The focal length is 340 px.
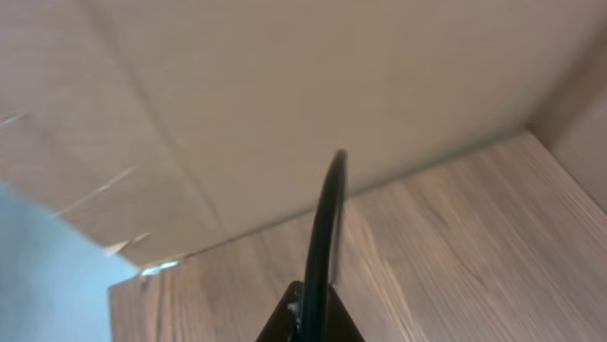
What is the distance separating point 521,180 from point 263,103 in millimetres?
509

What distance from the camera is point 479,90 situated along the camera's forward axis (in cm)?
50.4

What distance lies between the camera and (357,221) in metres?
0.585

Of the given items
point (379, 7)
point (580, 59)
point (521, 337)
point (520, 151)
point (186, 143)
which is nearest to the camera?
point (379, 7)

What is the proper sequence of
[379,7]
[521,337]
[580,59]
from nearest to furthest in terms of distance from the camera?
[379,7] < [521,337] < [580,59]

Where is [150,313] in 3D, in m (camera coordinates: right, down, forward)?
(-0.234, 0.219, 0.526)

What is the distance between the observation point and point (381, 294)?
519 mm

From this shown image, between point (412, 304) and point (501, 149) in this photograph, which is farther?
point (501, 149)

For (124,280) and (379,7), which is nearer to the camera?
(379,7)

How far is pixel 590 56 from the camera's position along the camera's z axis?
1.682ft

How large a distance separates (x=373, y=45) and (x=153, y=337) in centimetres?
50.2

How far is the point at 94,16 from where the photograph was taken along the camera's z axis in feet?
0.784

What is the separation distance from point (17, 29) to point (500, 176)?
677mm

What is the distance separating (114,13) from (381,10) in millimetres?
224

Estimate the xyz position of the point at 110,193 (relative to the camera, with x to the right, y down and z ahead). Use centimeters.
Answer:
(-21.3, 2.5, 38.5)

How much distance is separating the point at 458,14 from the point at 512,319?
42.8cm

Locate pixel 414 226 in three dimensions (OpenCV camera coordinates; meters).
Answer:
(0.188, 0.093, 0.574)

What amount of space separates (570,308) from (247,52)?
571 millimetres

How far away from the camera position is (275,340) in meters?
0.062

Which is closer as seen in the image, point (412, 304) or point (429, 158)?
point (412, 304)

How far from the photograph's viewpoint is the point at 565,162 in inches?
23.76

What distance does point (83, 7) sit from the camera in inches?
9.15

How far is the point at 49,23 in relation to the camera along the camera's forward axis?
0.234 meters
